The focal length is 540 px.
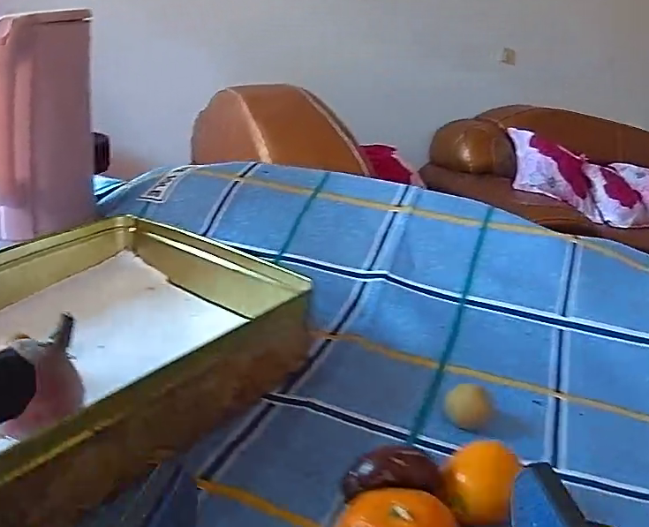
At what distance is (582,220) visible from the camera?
7.040ft

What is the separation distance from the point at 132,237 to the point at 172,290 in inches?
2.47

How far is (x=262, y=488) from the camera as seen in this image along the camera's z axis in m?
0.227

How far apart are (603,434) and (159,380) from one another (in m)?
0.246

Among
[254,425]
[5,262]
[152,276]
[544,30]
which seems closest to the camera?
[254,425]

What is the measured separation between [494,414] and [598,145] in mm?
2944

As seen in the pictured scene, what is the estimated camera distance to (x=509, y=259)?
1.355 ft

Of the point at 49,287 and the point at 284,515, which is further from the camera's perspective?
the point at 49,287

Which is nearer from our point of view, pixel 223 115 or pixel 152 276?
pixel 152 276

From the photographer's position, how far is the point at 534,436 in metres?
0.275

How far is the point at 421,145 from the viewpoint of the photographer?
2.808 meters

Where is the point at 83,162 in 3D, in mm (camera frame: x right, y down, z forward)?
(-239, -105, 498)

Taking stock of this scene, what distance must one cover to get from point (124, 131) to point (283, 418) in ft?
7.957

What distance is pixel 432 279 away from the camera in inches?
16.39

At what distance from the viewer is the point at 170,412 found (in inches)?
9.16

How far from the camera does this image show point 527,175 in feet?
7.688

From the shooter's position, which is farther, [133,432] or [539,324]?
[539,324]

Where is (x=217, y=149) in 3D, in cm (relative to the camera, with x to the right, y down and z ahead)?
(-34.4, -37.1, 170.4)

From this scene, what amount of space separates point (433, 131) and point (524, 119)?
1.606 feet

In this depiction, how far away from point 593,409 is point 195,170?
1.392ft

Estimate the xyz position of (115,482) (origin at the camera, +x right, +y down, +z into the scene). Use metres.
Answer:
(-0.093, 0.093, 0.211)

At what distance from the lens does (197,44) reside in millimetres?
2341

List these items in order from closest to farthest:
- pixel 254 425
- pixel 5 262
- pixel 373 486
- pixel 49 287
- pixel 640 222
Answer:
1. pixel 373 486
2. pixel 254 425
3. pixel 5 262
4. pixel 49 287
5. pixel 640 222
